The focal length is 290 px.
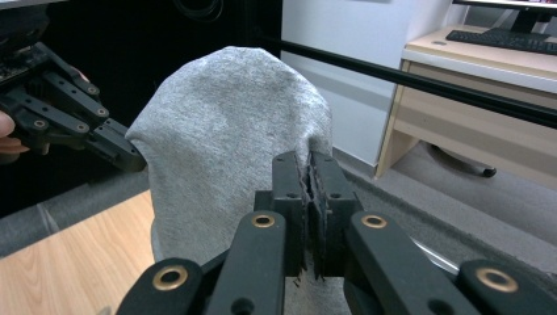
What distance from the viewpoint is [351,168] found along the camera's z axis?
167.9cm

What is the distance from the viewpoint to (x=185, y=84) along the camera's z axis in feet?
0.581

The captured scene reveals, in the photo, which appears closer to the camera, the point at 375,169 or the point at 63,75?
the point at 63,75

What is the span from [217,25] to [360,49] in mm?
749

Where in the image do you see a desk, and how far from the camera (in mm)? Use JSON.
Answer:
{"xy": [473, 72], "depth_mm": 1061}

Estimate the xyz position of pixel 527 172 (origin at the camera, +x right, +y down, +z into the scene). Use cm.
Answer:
(97.3, 6.0, 110.6)

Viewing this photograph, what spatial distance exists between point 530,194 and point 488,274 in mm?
1934

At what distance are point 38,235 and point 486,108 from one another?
1.821m

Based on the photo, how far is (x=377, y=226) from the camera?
0.218 ft

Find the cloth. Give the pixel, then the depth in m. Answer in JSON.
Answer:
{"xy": [229, 124], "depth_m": 0.162}

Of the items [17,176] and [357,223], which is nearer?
[357,223]

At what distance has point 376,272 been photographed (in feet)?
0.182

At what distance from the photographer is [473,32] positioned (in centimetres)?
135.6

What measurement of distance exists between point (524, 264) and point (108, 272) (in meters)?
1.480

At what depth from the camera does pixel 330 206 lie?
0.250 feet

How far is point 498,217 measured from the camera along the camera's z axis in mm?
1367

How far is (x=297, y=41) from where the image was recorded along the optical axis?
5.089ft

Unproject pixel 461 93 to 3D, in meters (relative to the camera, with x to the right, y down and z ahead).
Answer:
(0.551, -0.190, 0.850)

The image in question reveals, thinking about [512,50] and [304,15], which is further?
[304,15]
